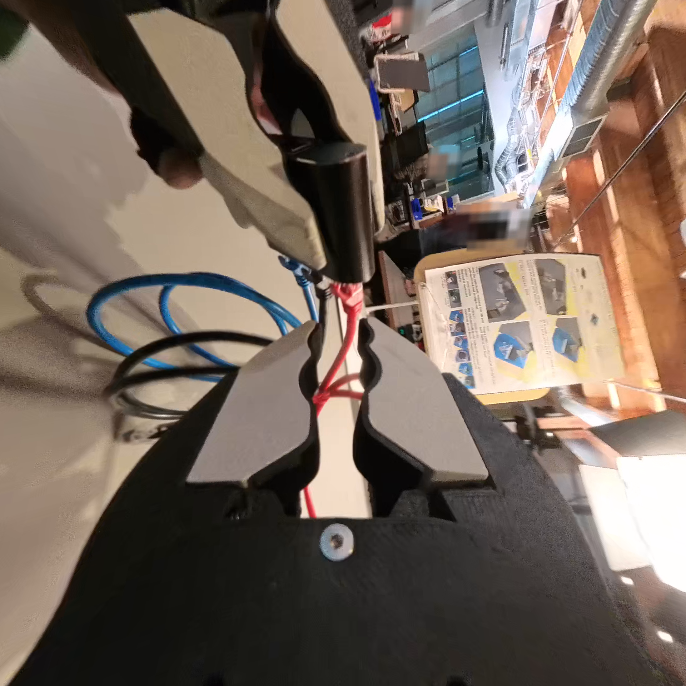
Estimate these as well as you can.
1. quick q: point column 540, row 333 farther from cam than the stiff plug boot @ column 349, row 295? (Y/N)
Y
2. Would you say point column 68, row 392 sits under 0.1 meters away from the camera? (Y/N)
N
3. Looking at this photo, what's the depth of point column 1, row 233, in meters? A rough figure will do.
Approx. 0.16 meters
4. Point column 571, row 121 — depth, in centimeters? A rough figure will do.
Approx. 325 centimeters
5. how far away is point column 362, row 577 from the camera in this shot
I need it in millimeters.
Approx. 46 millimeters
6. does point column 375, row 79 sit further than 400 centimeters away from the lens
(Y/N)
N
